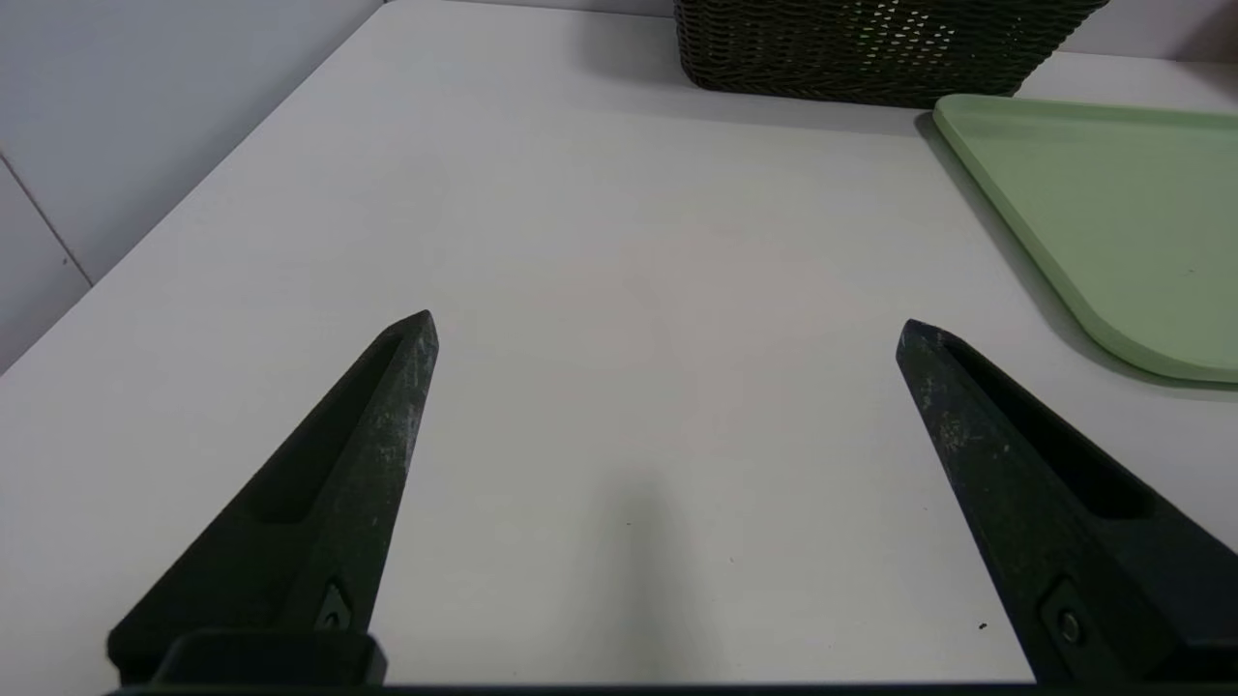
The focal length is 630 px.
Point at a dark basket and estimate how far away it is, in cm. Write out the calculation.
Pixel: (874, 51)
Opposite edges: (680, 54), (1049, 54)
Span in the image = 1049 − 680 = 369 px
Physical span ≈ 24.1 cm
Depth = focal length × physical span / span in the image = 630 × 24.1 / 369 = 41.1 cm
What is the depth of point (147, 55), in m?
0.295
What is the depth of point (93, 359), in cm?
23.2
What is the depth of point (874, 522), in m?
0.200
